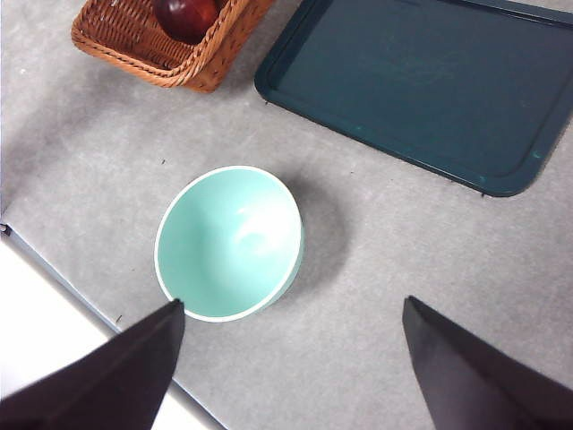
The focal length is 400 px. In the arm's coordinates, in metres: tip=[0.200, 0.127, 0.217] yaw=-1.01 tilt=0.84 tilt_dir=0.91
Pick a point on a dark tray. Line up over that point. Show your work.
Dark tray: at (457, 87)
Where the gripper would land: (388, 357)
Gap right in the image ≈ 0.075 m
Gap up in the image ≈ 0.210 m
Image right, in the arm's axes = (cos(yaw), sin(yaw)) = (cos(-1.01), sin(-1.01)) = (0.532, -0.847)
Image up, in the arm's axes = (-sin(yaw), cos(yaw)) = (0.847, 0.532)
Move = gap right * image right + gap up * image up = 0.075 * (0.532, -0.847) + 0.210 * (0.847, 0.532) = (0.218, 0.048) m
Target = tip + move = (0.200, 0.127) + (0.218, 0.048) = (0.418, 0.175) m
Length of the move = sqrt(0.218^2 + 0.048^2) = 0.223 m
Lined up before the move (within 0.02 m)? 0.223 >= 0.02, so no
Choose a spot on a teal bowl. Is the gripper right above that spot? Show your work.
Teal bowl: at (229, 242)
Where the gripper would land: (388, 357)
Gap right in the image ≈ -0.120 m
Gap up in the image ≈ 0.091 m
Image right, in the arm's axes = (cos(yaw), sin(yaw)) = (cos(-1.01), sin(-1.01)) = (0.532, -0.847)
Image up, in the arm's axes = (-sin(yaw), cos(yaw)) = (0.847, 0.532)
Move = gap right * image right + gap up * image up = -0.120 * (0.532, -0.847) + 0.091 * (0.847, 0.532) = (0.013, 0.150) m
Target = tip + move = (0.200, 0.127) + (0.013, 0.150) = (0.213, 0.277) m
Length of the move = sqrt(0.013^2 + 0.150^2) = 0.151 m
Lined up (within 0.02 m)? 0.151 >= 0.02, so no
